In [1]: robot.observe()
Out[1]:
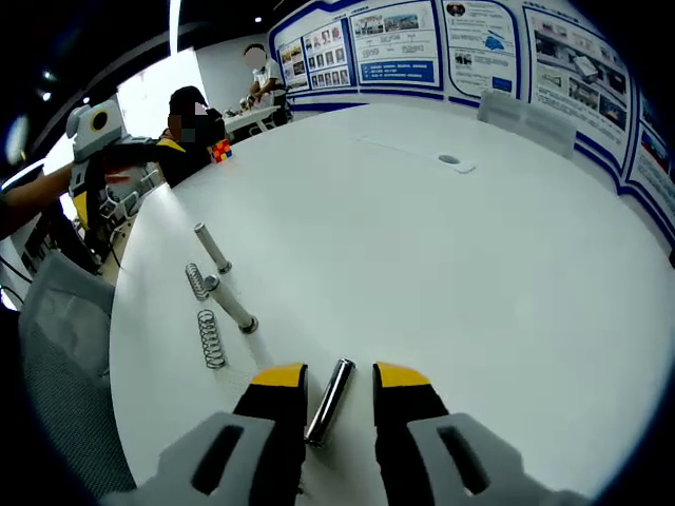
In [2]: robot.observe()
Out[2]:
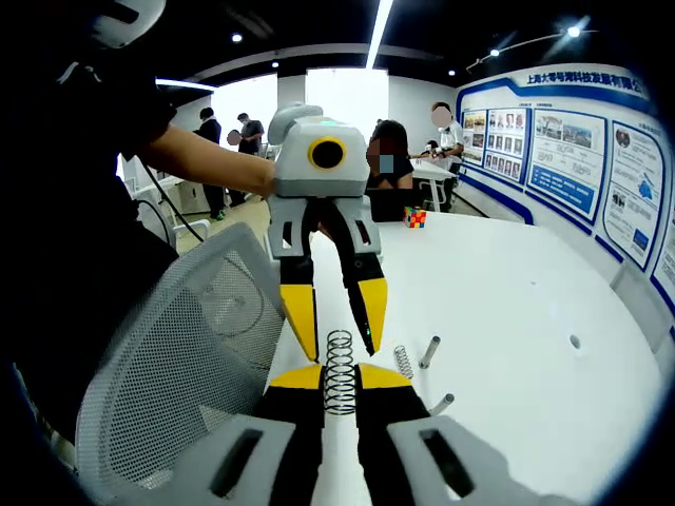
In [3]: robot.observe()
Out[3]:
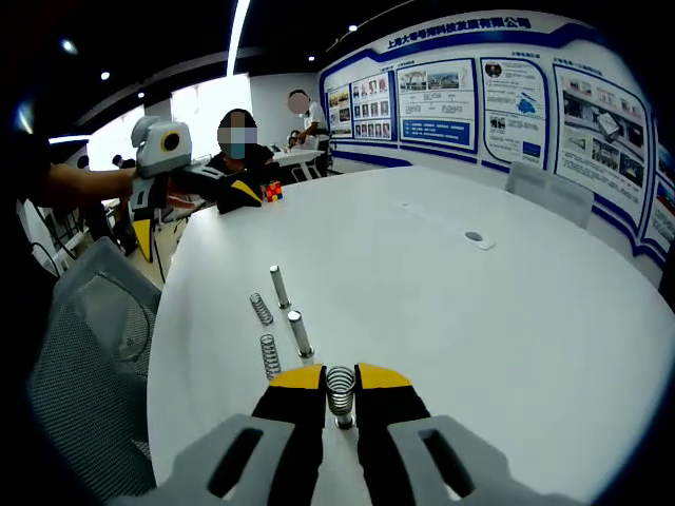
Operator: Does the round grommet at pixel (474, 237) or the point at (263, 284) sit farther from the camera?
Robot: the round grommet at pixel (474, 237)
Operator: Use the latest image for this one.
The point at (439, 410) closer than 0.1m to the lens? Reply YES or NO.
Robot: NO
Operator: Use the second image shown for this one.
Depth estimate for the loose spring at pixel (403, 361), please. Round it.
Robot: 0.28m
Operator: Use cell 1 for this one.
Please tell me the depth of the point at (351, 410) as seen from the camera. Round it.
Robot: 0.11m
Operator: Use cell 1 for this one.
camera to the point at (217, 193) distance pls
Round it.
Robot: 0.36m
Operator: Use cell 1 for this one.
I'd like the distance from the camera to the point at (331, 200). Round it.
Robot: 0.27m
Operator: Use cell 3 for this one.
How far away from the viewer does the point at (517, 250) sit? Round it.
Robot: 0.35m
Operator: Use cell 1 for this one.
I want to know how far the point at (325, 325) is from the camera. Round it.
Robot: 0.16m
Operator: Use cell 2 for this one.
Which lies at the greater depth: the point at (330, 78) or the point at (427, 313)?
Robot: the point at (330, 78)
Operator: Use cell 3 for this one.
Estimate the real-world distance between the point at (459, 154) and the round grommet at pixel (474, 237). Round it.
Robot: 2.10m
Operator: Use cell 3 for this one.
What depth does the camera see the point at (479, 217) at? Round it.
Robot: 0.48m
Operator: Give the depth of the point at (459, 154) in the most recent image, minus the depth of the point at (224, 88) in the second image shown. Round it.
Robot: -1.53m
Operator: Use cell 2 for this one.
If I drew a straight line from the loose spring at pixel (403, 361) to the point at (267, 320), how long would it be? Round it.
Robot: 0.23m
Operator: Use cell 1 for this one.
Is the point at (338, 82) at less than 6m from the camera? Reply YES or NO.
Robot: YES
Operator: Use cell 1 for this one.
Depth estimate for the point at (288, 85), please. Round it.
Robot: 3.21m
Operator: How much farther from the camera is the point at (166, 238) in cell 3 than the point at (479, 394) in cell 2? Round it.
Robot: 2.30m
